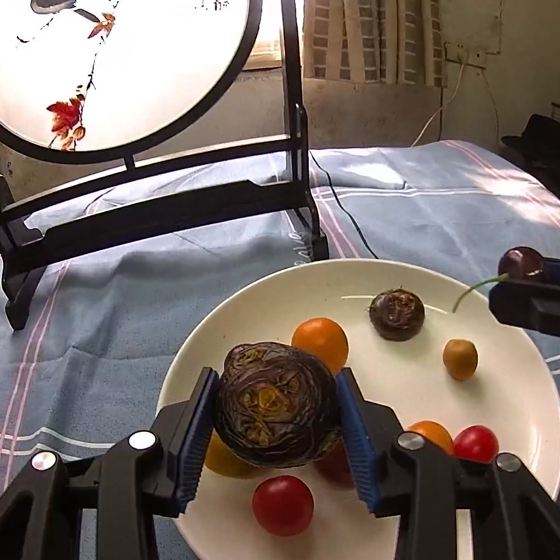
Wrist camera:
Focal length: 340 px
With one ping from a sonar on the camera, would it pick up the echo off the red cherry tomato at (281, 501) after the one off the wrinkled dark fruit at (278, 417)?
yes
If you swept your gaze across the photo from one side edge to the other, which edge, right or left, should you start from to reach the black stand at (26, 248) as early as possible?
left
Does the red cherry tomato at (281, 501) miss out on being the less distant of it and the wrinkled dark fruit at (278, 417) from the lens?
yes
